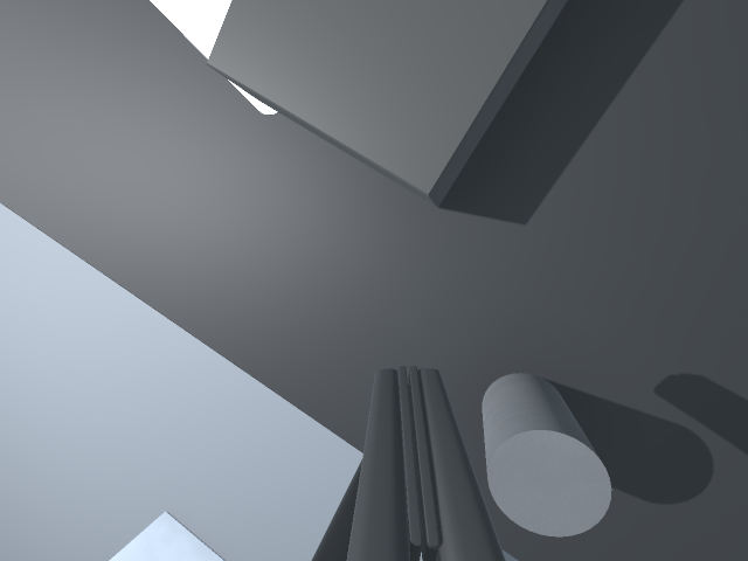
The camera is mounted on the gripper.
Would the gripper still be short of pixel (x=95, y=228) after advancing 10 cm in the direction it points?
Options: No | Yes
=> Yes
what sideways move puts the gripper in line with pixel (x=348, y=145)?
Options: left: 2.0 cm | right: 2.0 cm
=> left: 2.0 cm
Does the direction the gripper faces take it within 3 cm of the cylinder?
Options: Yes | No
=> No
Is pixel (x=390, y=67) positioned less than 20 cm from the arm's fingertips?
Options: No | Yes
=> Yes
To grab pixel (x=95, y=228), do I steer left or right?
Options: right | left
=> left
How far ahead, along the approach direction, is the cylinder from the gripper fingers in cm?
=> 0.9 cm
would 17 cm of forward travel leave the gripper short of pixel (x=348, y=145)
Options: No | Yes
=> No
